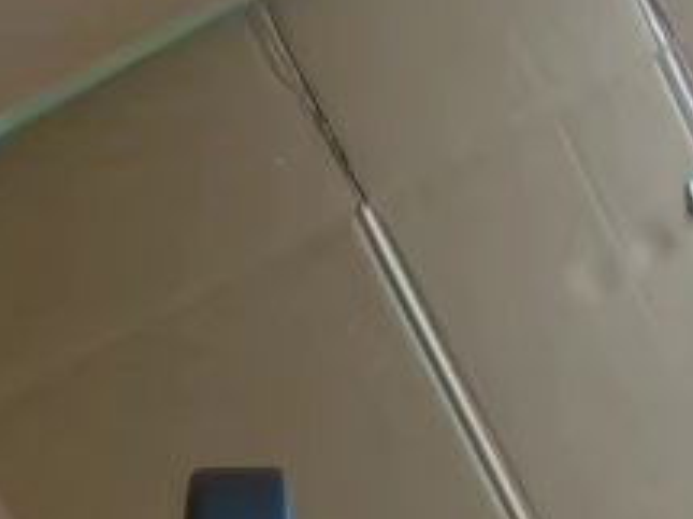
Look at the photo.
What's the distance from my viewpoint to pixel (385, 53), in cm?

Somewhere near 98.4cm.

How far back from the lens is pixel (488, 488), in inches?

It's roughly 39.4in from the lens.

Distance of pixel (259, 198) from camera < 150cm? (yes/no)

Yes

